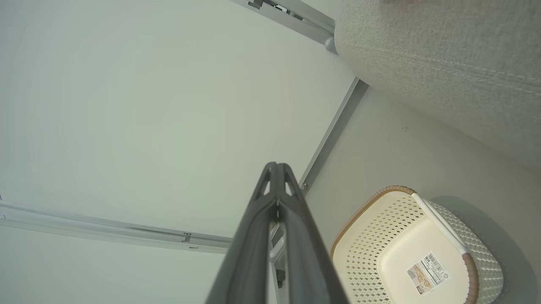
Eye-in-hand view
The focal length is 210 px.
Distance of point 457,188 from camera < 90 cm? Reply YES or NO.
=> YES
Given point 84,213 and point 124,90, return the one farther from the camera.
=> Point 84,213
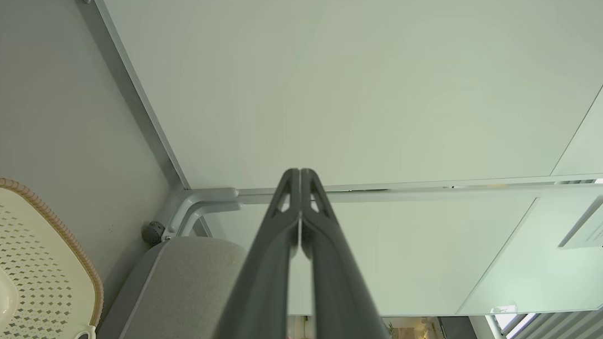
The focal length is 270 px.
Distance of point 526,88 from camera < 100 cm? Reply YES or NO.
=> YES
Given point 295,4 and point 296,126, return the one farther from the camera.
=> Point 296,126
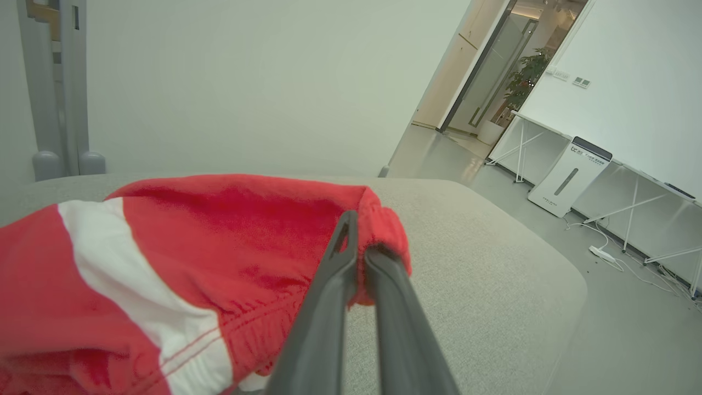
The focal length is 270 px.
Distance of point 309,62 from camera < 85 cm? Reply YES or NO.
=> YES
Given point 632,340 and point 572,47, return the one farther from the camera.
=> Point 572,47
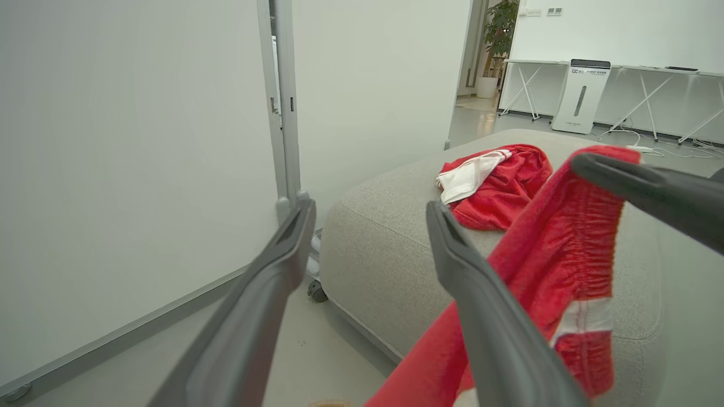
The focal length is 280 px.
Distance of point 660,44 from camera < 500 cm? Reply YES or NO.
=> YES
Given point 420,191 and point 531,100, return the one farther from the camera.
=> Point 531,100
